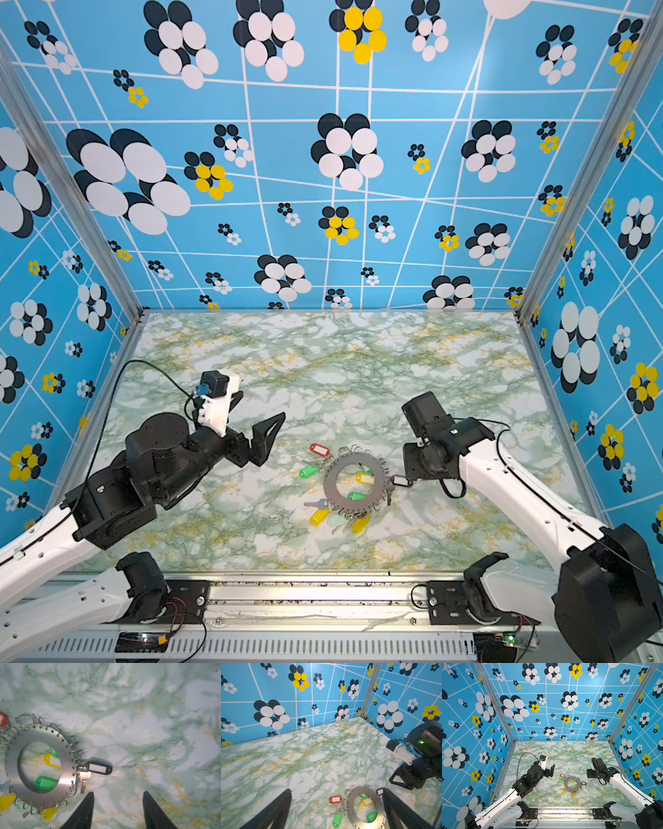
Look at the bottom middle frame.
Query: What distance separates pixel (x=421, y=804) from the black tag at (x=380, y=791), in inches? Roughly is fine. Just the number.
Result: 7
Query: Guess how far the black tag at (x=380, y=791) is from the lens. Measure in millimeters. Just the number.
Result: 400
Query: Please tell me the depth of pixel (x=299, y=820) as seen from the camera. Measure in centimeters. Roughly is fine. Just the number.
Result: 32
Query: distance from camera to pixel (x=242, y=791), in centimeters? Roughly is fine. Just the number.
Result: 36
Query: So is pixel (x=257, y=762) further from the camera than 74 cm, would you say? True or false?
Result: false
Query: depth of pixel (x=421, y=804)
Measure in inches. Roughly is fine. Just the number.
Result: 15
